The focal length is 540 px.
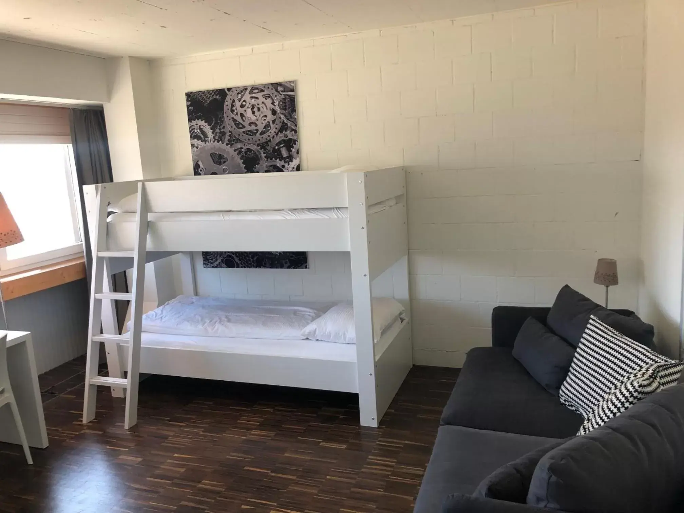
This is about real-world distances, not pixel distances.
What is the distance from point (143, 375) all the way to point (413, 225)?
221 cm

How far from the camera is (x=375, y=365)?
3055 mm

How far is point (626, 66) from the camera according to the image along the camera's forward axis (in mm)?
3170

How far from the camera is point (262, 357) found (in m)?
3.27

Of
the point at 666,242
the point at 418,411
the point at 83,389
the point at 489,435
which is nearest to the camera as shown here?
the point at 489,435

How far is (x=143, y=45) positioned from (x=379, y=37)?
161 centimetres

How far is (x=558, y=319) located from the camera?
266 centimetres

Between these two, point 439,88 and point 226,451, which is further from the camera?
point 439,88

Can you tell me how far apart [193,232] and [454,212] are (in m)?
1.72

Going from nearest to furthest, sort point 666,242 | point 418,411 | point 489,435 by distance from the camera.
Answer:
point 489,435, point 666,242, point 418,411

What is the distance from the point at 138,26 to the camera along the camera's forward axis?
10.4ft

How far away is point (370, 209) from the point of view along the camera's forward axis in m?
3.06

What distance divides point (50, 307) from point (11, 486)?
1.83 meters

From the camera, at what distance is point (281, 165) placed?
4.04m

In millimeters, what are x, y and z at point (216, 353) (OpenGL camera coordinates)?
(-782, -606, -3375)

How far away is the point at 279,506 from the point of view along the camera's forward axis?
7.91ft

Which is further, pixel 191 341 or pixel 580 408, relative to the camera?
pixel 191 341

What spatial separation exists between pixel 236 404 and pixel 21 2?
2.49 m

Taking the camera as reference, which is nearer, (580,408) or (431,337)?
(580,408)

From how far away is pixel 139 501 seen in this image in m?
2.51

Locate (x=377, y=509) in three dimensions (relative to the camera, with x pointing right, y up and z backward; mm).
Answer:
(156, -1100, -2346)

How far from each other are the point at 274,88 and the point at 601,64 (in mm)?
2162

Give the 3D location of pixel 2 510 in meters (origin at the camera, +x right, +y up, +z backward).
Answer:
(-1.58, -1.18, -2.51)
